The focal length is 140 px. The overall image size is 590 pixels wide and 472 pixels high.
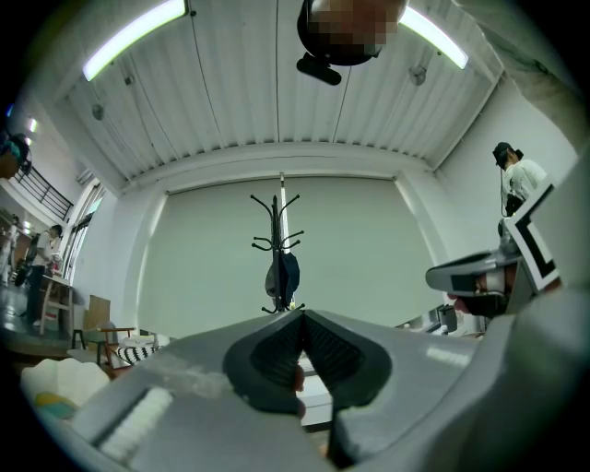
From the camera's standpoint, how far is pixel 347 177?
173.9 cm

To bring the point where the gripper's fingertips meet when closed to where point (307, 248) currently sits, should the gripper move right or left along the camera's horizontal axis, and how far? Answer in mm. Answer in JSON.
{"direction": "right", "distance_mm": 80}

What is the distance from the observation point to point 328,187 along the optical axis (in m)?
1.637

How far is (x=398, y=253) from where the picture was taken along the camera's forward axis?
1.309m

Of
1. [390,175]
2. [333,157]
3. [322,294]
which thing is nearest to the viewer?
[322,294]

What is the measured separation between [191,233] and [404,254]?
2.357 metres

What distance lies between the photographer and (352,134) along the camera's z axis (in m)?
1.481

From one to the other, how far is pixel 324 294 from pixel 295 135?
181.8 cm

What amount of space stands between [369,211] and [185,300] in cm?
215.3

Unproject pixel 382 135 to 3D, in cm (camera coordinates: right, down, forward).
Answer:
(114.9, -142.1, 146.7)

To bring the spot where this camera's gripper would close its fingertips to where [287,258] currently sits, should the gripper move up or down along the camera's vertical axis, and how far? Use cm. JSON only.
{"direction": "down", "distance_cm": 4.5}

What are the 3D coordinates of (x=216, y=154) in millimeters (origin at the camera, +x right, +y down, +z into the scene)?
(-1049, -1094, 1465)

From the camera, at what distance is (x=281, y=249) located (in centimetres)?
73.2

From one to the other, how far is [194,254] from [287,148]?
1.586 meters

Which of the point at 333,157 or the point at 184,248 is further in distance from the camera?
the point at 333,157

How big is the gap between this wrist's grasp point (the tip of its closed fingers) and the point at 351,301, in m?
1.200

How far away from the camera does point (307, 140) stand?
5.134 feet

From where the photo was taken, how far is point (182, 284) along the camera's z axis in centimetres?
109.1

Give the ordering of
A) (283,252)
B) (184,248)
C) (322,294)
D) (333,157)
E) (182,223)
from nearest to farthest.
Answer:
(283,252)
(322,294)
(184,248)
(182,223)
(333,157)

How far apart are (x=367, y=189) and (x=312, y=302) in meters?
1.548

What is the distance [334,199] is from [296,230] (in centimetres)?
61.2

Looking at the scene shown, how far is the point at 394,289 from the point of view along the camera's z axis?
115.3cm

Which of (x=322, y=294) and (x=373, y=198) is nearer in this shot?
(x=322, y=294)

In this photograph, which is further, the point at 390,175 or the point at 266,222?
the point at 390,175

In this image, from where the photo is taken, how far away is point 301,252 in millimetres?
1283

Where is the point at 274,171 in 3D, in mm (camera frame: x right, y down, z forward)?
(-297, -846, 1618)

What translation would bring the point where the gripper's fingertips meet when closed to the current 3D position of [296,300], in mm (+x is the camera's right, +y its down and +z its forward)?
(-22, 460, 992)
